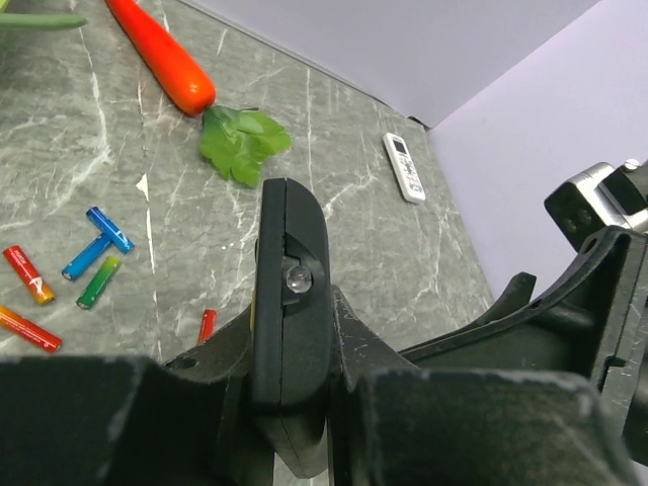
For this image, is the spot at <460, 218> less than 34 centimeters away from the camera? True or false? False.
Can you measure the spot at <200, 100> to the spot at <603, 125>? The vector from the spot at <200, 100> to the spot at <603, 125> has a length of 640 millimeters.
